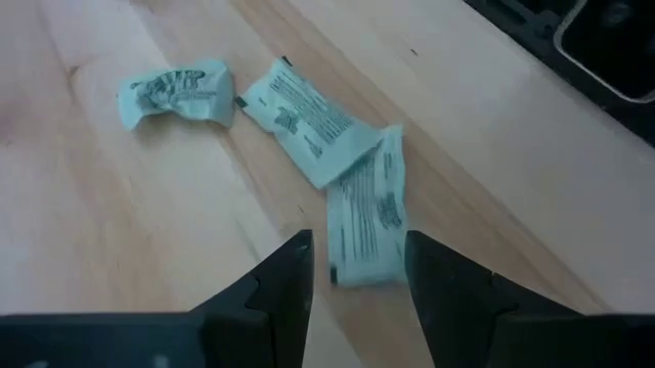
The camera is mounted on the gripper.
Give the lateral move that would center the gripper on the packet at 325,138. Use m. left: 0.012 m
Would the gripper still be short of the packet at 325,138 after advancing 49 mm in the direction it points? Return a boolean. false
